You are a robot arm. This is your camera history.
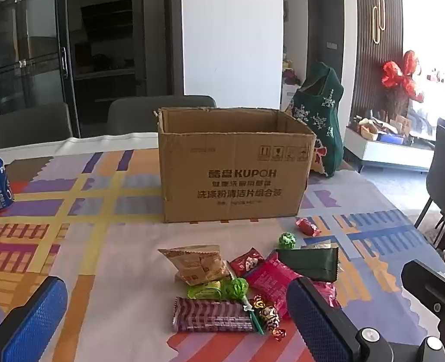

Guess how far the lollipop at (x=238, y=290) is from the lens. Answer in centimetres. 28.3 cm
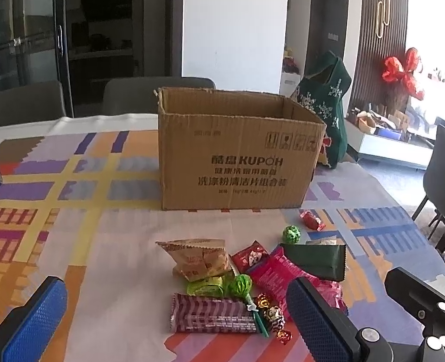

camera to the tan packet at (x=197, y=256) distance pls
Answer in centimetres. 24.4 cm
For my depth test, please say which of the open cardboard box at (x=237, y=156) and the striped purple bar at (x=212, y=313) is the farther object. the open cardboard box
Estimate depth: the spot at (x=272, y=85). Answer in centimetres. 156.9 cm
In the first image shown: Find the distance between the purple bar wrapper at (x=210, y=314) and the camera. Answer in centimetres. 26.2 cm
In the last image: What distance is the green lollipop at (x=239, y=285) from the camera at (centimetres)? 26.3 cm
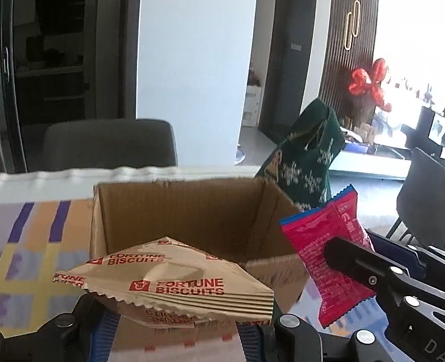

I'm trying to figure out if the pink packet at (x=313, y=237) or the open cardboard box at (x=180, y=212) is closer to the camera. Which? the pink packet
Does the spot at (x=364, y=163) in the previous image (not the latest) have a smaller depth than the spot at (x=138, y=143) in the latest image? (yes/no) no
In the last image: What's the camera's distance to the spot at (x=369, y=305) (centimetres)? 37.8 cm
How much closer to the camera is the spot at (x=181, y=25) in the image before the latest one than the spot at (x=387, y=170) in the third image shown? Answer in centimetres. 137.7 cm
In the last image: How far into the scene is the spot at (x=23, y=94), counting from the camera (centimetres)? 254.3 cm
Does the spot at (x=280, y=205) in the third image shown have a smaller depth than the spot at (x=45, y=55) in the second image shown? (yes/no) yes
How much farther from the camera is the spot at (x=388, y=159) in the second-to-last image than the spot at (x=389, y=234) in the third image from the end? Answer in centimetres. 197.5 cm
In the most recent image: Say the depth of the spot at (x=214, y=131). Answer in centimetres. 153.1 cm
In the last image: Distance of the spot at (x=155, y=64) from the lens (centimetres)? 123.4 cm
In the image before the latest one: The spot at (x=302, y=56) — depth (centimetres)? 341.0 cm
